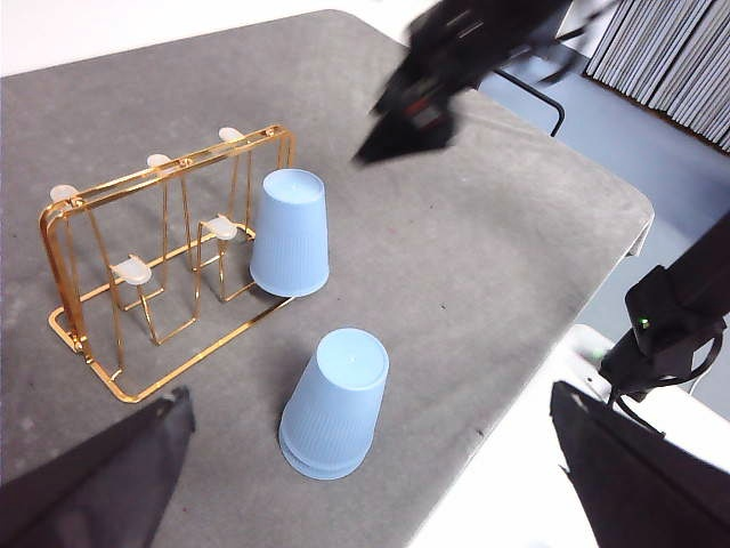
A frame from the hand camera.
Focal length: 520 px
[request] Work out how far the grey table near (479, 263) is from the camera's viewpoint. (in inches)
[reply] 27.9 in.
[request] Between the surface at (67, 478) and the surface at (354, 401), which is nearer the lens?
[reply] The surface at (67, 478).
[request] What's the z-distance of the surface at (591, 359) from the camera? (in inches)
[reply] 25.2 in.
[request] The surface at (343, 161) — depth? (in inches)
[reply] 31.1 in.
